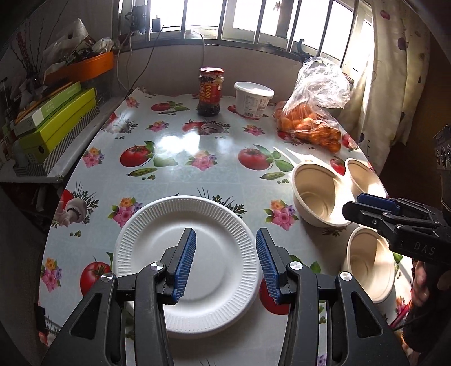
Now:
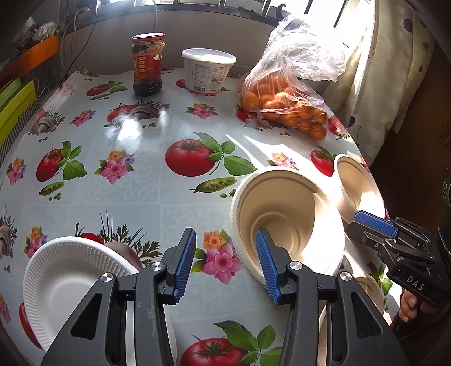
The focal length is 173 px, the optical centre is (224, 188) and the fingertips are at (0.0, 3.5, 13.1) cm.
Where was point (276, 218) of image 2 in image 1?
[311, 195]
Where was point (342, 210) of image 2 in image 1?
[354, 193]
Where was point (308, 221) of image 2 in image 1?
[331, 197]
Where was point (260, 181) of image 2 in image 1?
[301, 170]
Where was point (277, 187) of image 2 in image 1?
[310, 175]
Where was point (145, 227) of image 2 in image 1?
[233, 196]
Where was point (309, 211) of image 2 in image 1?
[331, 191]
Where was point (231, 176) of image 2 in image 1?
[281, 172]
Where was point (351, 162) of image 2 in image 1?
[358, 164]
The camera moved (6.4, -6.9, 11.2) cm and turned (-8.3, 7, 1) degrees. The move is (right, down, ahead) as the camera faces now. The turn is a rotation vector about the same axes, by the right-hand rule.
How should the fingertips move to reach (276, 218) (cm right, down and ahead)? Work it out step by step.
Match in image 1: (311, 195)
Lens distortion: small
With the camera's turn undone = (311, 195) rotated by (8.3, -7, -1) degrees = (286, 169)
Shift in y = 169 − 218 = -49 px
Pixels from centre = 169 − 188 = -19 px
Depth = (focal length × move down − pixels from centre × move ahead) / shift = (173 × (-6.9) − (-19) × 11.2) / (-49) = (-1193.7 − (-212.8)) / (-49) = -980.9 / (-49) = 20.0 cm
Right of the camera ≈ 6.2 cm
Down from the camera ≈ 3.6 cm
Offset = (right, down, depth) − fingertips = (6.2, 3.6, 20.0) − (0.0, 3.5, 13.1) = (6.2, 0.1, 6.9) cm
Between the fingers? no
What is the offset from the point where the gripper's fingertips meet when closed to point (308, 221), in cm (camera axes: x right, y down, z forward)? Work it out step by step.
Match in image 1: (331, 197)
Lens distortion: large, but it has little effect on this depth
With the camera's turn undone = (331, 197) rotated by (8.3, -7, -1) degrees = (304, 170)
Shift in y = 170 − 221 = -51 px
Pixels from centre = 170 − 188 = -18 px
Depth = (focal length × move down − pixels from centre × move ahead) / shift = (173 × (-6.9) − (-18) × 11.2) / (-51) = (-1193.7 − (-201.6)) / (-51) = -992.1 / (-51) = 19.5 cm
Right of the camera ≈ 10.5 cm
Down from the camera ≈ 4.0 cm
Offset = (right, down, depth) − fingertips = (10.5, 4.0, 19.5) − (0.0, 3.5, 13.1) = (10.5, 0.5, 6.4) cm
Between the fingers? no
